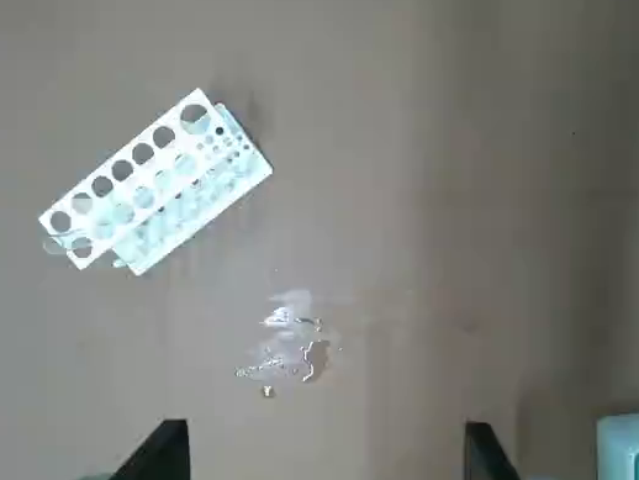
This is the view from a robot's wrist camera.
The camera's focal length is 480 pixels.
What is the projected distance from the fingertips to the white test-tube rack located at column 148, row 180 along the approach direction, in centimeters?
34.8 centimeters
Give the up/down error between the gripper's forward axis and the white test-tube rack, measured in the wrist camera view. (Unit: centimeters)
10.4 centimeters up
Which way is the white test-tube rack, left or right of the gripper jaws?
left
